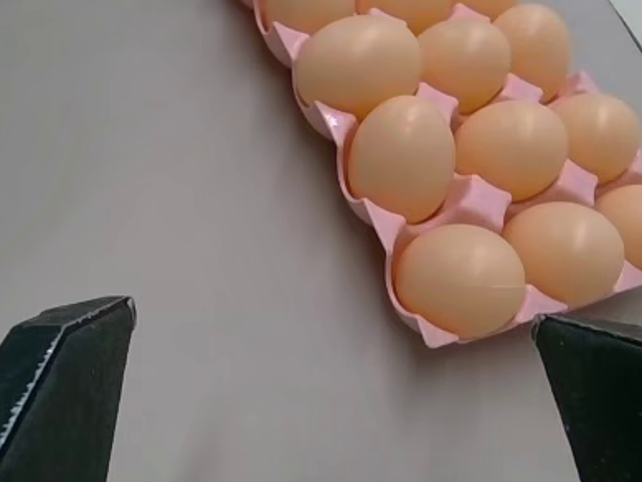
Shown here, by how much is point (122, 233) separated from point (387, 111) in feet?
0.341

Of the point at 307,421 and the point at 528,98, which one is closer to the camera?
the point at 307,421

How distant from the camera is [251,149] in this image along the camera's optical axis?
0.889 feet

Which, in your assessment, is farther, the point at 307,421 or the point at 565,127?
the point at 565,127

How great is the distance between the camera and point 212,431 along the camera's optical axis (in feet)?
0.644

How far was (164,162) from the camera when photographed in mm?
255

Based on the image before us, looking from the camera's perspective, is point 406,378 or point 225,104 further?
point 225,104

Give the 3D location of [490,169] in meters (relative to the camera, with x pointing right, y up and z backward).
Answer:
(0.063, 0.027, -0.249)

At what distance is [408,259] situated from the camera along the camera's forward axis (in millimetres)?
224

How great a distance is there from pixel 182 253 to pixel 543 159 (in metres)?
0.137

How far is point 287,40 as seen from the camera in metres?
0.266

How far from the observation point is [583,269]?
0.227m

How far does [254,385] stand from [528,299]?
0.097m

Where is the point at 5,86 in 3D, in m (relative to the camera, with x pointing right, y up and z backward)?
(-0.127, 0.062, -0.260)

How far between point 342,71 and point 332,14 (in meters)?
0.044

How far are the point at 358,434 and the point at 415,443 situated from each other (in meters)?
0.019

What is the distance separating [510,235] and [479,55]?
0.077 meters

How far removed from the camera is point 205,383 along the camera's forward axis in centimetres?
20.5

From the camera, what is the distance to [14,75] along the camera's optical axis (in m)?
0.264

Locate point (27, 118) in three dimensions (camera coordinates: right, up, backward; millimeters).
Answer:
(-115, 48, -253)

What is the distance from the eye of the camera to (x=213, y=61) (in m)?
0.294

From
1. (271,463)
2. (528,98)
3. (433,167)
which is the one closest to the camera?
(271,463)

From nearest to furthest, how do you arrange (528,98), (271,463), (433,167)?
(271,463) → (433,167) → (528,98)
